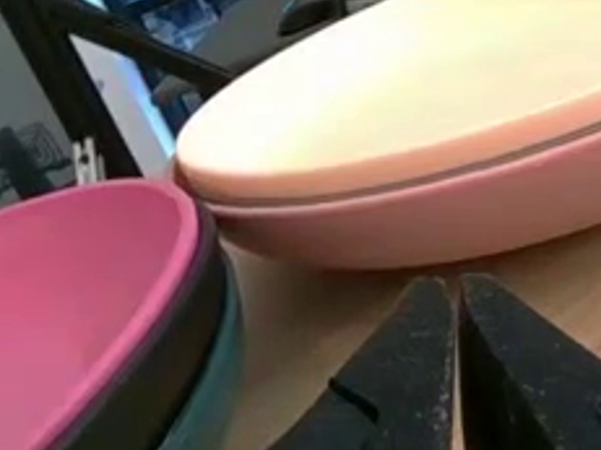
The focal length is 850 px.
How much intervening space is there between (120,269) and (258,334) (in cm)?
4.3

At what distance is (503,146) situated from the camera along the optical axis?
0.486 ft

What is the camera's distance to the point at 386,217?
0.161 m

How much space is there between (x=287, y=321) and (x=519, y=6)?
149 millimetres

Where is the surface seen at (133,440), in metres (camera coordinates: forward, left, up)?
(0.118, 0.022, -0.029)

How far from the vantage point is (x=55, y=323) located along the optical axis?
210mm

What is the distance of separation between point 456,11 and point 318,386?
6.72 inches

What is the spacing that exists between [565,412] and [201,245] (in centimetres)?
9.5

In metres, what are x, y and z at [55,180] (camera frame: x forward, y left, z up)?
(2.534, 0.706, 0.133)

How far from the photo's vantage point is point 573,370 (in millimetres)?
76

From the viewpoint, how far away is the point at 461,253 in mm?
167

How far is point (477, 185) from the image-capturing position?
15.0 centimetres

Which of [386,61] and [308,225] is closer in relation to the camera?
[308,225]

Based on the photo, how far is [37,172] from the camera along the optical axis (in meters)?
2.544

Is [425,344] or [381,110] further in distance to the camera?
[381,110]

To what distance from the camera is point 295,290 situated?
0.775ft

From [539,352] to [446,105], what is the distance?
0.180m

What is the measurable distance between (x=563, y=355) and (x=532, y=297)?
0.102 m

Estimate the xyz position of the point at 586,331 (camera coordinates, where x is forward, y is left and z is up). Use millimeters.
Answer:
(159, -55, -20)

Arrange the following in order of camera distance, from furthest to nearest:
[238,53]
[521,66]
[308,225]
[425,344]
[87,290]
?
[238,53], [521,66], [87,290], [308,225], [425,344]

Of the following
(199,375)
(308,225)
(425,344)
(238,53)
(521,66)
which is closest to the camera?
(425,344)

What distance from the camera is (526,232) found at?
16.0 centimetres

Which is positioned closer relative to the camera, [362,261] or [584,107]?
[584,107]
